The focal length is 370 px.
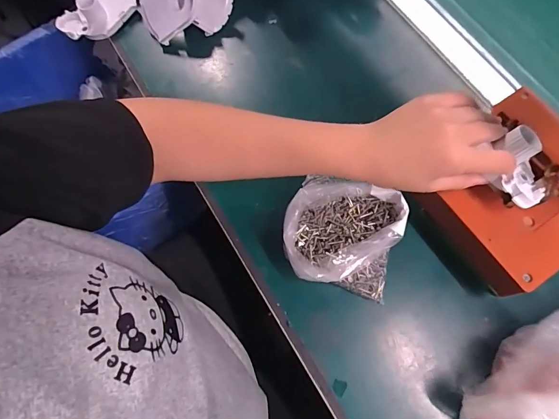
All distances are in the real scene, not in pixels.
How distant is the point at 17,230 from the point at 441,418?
37.5 centimetres

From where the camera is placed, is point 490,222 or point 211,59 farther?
point 211,59

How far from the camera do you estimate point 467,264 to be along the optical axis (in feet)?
1.267

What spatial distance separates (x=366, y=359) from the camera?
0.362 metres

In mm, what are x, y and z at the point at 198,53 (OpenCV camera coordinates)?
(-108, -211, 500)

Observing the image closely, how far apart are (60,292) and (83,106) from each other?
14.7 cm

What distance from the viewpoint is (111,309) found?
0.837 ft

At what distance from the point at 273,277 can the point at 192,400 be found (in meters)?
0.146

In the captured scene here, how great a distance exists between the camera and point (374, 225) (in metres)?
0.367

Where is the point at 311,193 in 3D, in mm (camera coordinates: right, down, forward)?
(32, -16, 364)

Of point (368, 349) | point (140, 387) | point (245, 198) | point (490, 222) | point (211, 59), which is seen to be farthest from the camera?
point (211, 59)

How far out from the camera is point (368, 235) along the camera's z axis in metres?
0.362

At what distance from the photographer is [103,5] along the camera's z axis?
0.491 meters

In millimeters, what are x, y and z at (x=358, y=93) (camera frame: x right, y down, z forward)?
(101, -148, 473)

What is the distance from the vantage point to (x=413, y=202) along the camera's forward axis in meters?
0.402

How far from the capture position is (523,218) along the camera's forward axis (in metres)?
0.328

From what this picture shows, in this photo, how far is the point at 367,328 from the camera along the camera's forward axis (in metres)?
0.372

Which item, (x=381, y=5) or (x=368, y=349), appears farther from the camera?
(x=381, y=5)

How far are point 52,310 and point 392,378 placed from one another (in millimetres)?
296

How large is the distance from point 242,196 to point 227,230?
41mm

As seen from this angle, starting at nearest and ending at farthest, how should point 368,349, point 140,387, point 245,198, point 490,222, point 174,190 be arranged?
point 140,387, point 490,222, point 368,349, point 245,198, point 174,190

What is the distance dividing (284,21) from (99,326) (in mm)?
438

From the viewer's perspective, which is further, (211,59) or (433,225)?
(211,59)
